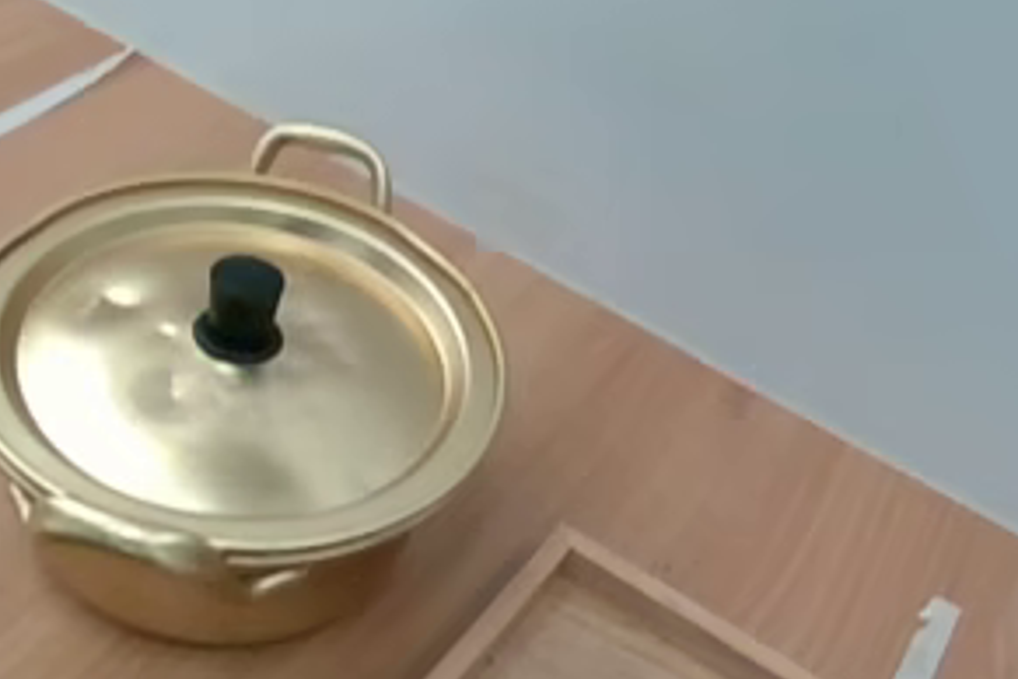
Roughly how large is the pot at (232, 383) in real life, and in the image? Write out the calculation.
Physical span ≈ 16.5 cm
Opposite edges: (142, 181), (346, 611)
Apparent span = √((346 - 142)² + (611 - 181)²) = 476 px
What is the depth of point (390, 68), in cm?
58.9
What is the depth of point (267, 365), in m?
0.41
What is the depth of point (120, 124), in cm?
61.7
